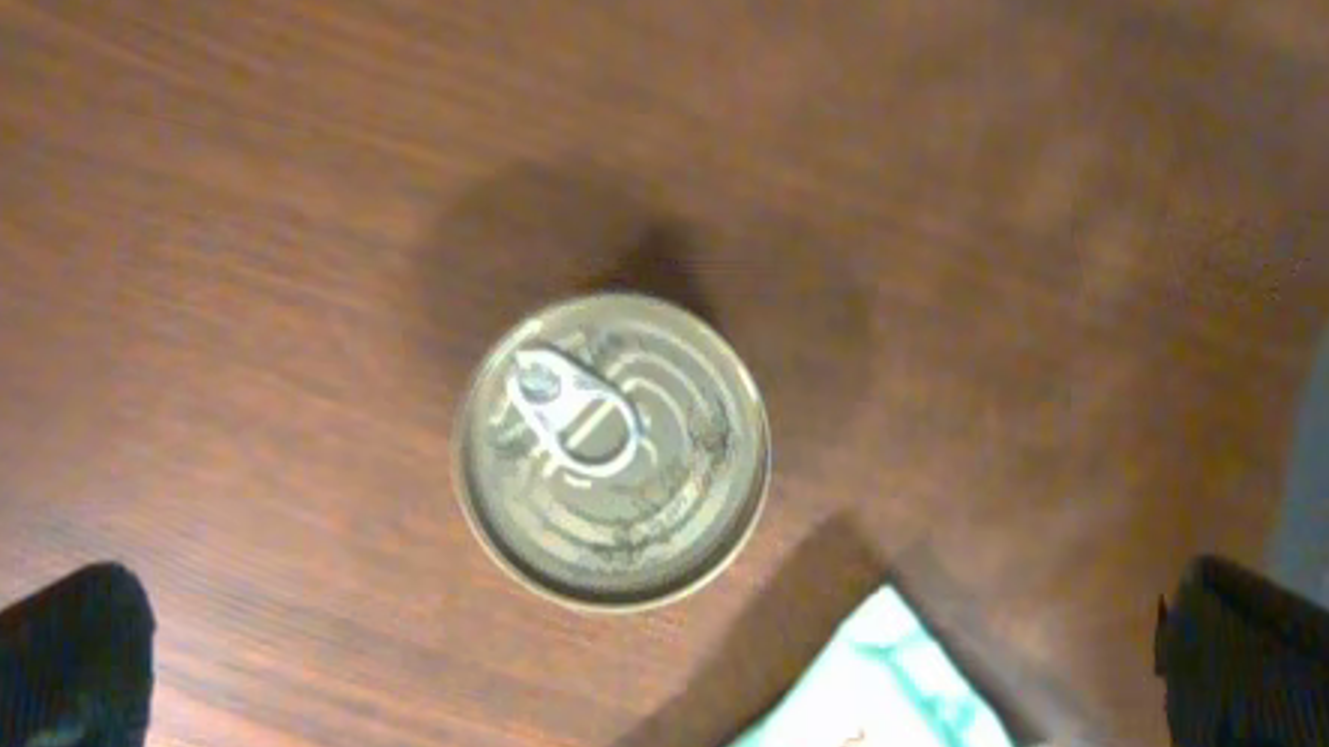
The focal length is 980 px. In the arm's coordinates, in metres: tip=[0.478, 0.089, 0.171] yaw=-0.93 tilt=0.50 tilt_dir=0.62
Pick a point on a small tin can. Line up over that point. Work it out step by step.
Small tin can: pixel (610, 430)
Where the gripper would land: (678, 436)
Gap right in the image ≈ -0.017 m
Gap up in the image ≈ 0.001 m
Image right, in the arm's axes = (cos(yaw), sin(yaw)) = (cos(-0.93), sin(-0.93)) = (0.598, -0.802)
Image up, in the arm's axes = (-sin(yaw), cos(yaw)) = (0.802, 0.598)
Move = gap right · image right + gap up · image up = -0.017 · (0.598, -0.802) + 0.001 · (0.802, 0.598) = (-0.009, 0.014) m
New position = tip + move = (0.478, 0.089) + (-0.009, 0.014) = (0.469, 0.103) m
Length of the move = √((-0.009)² + 0.014²) = 0.017 m
Already lined up (within 0.02 m)? 0.017 < 0.02, so yes
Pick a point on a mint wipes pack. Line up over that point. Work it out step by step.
Mint wipes pack: pixel (883, 736)
Where the gripper would land: (678, 436)
Gap right in the image ≈ 0.052 m
Gap up in the image ≈ -0.076 m
Image right, in the arm's axes = (cos(yaw), sin(yaw)) = (cos(-0.93), sin(-0.93)) = (0.598, -0.802)
Image up, in the arm's axes = (-sin(yaw), cos(yaw)) = (0.802, 0.598)
Move = gap right · image right + gap up · image up = 0.052 · (0.598, -0.802) + (-0.076) · (0.802, 0.598) = (-0.030, -0.087) m
New position = tip + move = (0.478, 0.089) + (-0.030, -0.087) = (0.448, 0.002) m
Length of the move = √((-0.030)² + (-0.087)²) = 0.092 m
Already lined up (within 0.02 m)? 0.092 ≥ 0.02, so no
